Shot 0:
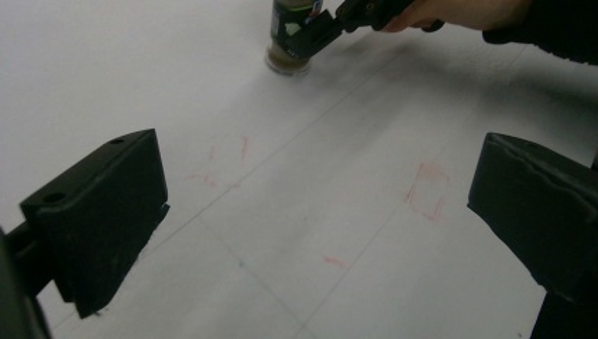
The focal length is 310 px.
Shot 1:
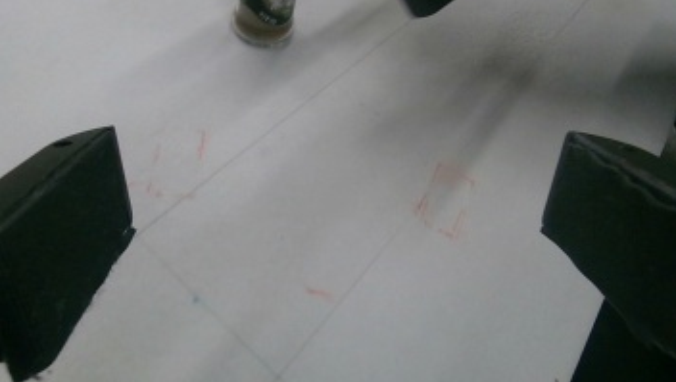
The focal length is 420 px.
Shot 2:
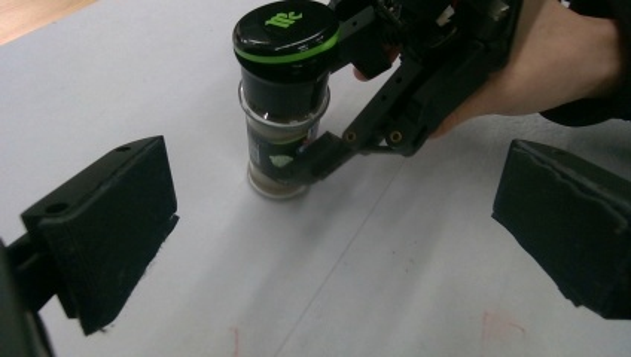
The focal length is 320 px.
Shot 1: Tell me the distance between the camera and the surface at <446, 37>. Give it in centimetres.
About 32.0 centimetres
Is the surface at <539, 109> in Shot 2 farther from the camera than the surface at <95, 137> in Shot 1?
Yes
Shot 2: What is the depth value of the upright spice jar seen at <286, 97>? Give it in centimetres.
About 12.9 centimetres
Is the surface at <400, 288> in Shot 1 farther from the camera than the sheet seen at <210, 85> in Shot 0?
No
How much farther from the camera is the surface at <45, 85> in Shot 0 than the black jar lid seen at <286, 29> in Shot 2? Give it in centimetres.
10.7 centimetres
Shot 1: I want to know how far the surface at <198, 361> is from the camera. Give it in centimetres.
About 17.2 centimetres
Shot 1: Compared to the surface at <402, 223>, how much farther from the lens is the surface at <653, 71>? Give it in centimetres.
About 13.1 centimetres
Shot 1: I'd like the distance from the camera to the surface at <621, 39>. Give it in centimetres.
About 37.4 centimetres
